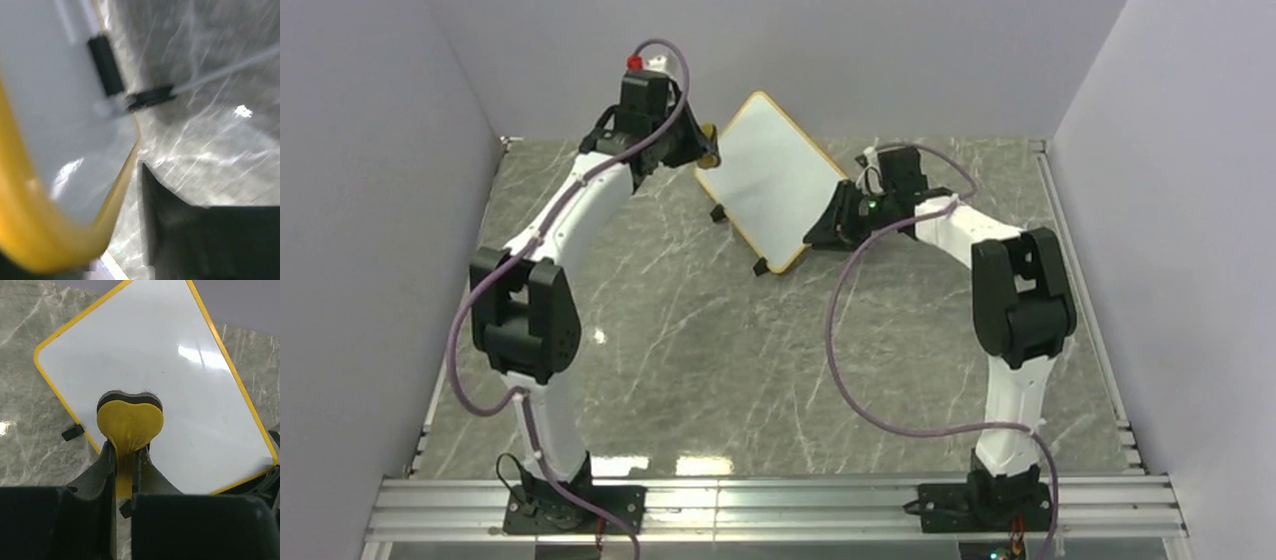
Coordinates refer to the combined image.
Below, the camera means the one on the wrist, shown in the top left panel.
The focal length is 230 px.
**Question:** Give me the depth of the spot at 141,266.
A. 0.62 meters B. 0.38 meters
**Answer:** B

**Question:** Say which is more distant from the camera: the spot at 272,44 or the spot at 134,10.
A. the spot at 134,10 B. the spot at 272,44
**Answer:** A

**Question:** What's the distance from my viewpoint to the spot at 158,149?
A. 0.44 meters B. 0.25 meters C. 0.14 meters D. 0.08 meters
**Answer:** B

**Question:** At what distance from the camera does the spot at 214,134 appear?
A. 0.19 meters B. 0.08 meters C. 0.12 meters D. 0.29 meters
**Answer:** A

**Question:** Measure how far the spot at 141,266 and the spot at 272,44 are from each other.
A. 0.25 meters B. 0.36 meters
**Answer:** B

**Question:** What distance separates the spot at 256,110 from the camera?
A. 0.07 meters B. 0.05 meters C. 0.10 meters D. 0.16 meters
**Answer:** D

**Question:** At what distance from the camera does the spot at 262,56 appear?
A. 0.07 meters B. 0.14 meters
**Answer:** B

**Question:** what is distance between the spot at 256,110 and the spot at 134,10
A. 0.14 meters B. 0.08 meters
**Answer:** A

